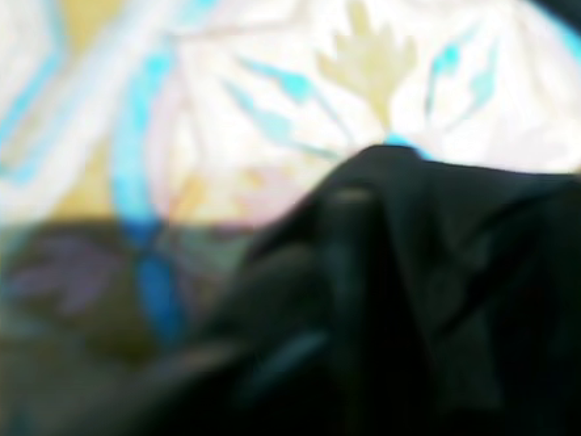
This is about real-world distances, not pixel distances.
need distance pixel (500, 9) to pixel (479, 254)
Use a full sentence. Measured in 3D, the distance from pixel (500, 9) to pixel (479, 254) is 46 mm.
i need the depth for pixel (542, 21)
Use a full sentence. In this image, the depth of pixel (542, 21) is roughly 124 mm.
How far away does pixel (194, 271) sit from the point where this was shot? Use a full sentence. Pixel (194, 271) appears at a camera distance of 116 mm.
If you measured straight from pixel (140, 311) to pixel (198, 382) with a ruler, what would you get? Use a full sentence. Measured point to point, pixel (140, 311) and pixel (198, 382) are 39 mm apart.
From the camera, how far is pixel (500, 9)? Use a full sentence. By my estimate, pixel (500, 9) is 123 mm from the camera.
what's the real distance pixel (542, 21) to pixel (500, 380)
Use a full sentence. The 3D distance between pixel (542, 21) and pixel (500, 380) comes to 66 mm.
How far into the scene is pixel (198, 382), counting from the camera? Use a full sentence. The camera is separated from pixel (198, 382) by 79 mm.
Give me the depth of pixel (140, 311). Use a full sentence. The scene depth at pixel (140, 311) is 115 mm.
